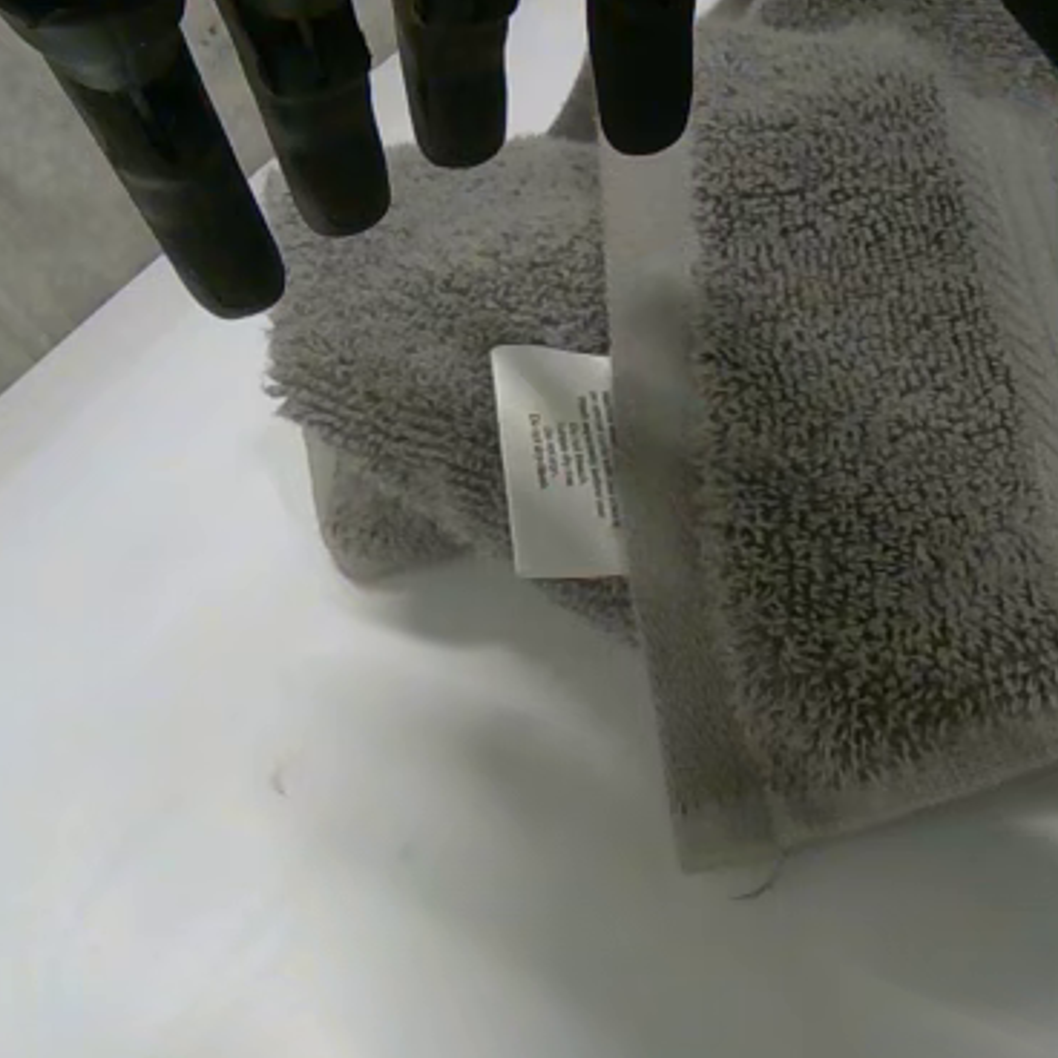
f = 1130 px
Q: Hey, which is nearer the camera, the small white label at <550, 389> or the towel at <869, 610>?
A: the towel
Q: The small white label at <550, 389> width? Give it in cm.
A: 1.9 centimetres
